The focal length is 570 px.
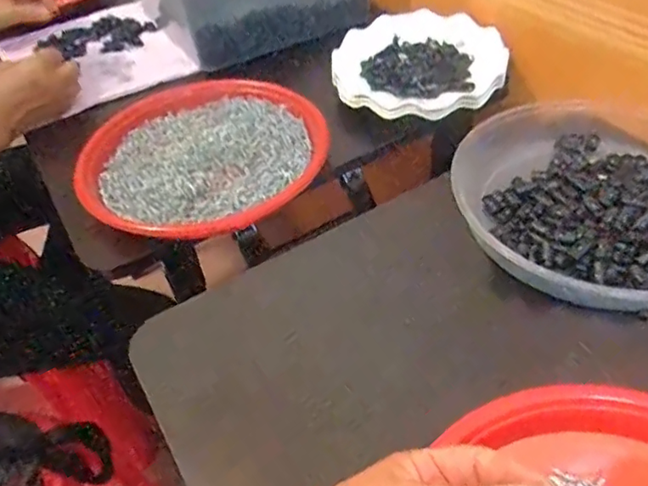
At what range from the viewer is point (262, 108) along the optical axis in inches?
24.67

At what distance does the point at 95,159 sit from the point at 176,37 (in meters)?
0.322

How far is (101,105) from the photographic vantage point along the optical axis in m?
0.694

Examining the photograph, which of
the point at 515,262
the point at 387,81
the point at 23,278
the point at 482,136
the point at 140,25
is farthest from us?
the point at 140,25

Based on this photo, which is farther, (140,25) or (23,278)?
(140,25)

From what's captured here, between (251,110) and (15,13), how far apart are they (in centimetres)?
48.3

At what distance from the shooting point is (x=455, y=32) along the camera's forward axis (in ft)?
2.222

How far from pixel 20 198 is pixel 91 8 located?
1.245ft

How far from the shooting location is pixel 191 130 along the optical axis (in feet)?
2.030

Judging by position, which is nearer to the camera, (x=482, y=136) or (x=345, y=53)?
(x=482, y=136)

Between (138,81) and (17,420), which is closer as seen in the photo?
(17,420)

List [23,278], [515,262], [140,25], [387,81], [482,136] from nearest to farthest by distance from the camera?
[515,262]
[482,136]
[387,81]
[23,278]
[140,25]

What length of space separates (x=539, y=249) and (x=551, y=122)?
196 millimetres

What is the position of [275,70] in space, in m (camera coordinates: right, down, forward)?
(-0.066, -0.236, 0.780)

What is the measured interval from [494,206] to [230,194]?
0.237 m

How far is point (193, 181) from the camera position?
55.0 centimetres

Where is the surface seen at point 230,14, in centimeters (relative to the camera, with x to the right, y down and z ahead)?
(-11.5, -28.1, 70.6)

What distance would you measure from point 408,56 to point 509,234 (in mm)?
293

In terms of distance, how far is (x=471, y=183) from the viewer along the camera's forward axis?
0.492 meters

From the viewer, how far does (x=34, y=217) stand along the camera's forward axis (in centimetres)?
67.7

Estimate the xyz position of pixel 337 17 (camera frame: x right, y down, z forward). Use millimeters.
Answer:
(18, -301, 764)

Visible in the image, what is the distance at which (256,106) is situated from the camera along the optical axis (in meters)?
0.628

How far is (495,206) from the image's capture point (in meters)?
0.494
